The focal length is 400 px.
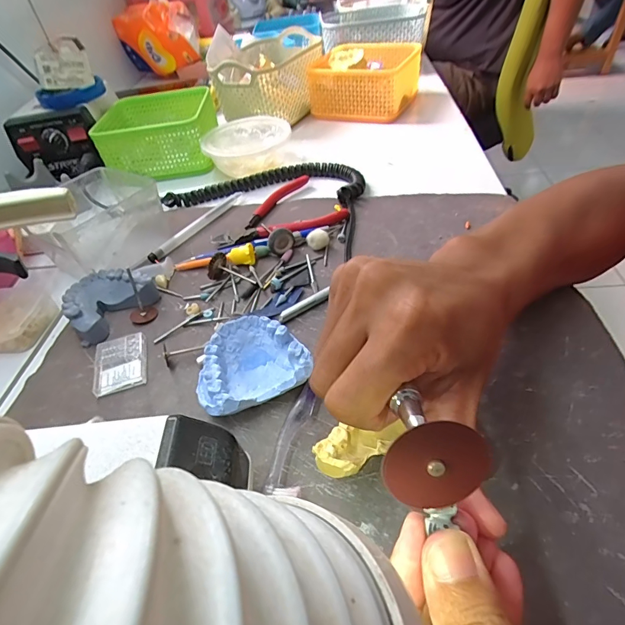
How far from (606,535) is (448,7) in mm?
1358

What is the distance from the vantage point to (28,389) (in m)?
0.283

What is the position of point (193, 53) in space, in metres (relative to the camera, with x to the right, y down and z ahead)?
(-0.221, -0.481, 0.749)

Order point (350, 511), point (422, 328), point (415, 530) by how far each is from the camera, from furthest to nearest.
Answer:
point (350, 511) → point (422, 328) → point (415, 530)

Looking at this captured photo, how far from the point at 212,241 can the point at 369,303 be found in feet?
0.828

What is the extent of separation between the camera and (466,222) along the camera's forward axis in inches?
14.24

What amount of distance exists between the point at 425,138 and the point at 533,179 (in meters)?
1.819

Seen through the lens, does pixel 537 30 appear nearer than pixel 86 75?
No

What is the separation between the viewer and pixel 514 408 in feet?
0.756

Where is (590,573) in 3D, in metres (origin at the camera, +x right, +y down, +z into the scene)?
(0.119, 0.112, 0.173)

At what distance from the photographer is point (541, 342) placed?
262 millimetres

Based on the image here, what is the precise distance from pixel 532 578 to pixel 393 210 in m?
0.301

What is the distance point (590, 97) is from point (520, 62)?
4.137ft

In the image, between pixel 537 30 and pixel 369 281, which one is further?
pixel 537 30

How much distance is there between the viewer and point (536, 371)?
0.245 meters

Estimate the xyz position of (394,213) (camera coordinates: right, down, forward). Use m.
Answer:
(0.078, -0.095, 0.385)

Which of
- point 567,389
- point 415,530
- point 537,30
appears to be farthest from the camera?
point 537,30

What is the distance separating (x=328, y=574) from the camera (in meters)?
0.064

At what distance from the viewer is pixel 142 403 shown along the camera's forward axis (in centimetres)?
26.4

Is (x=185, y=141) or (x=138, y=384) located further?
(x=185, y=141)

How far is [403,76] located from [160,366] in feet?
1.902

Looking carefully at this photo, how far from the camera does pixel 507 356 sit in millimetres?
254

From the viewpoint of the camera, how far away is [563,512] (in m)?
0.191
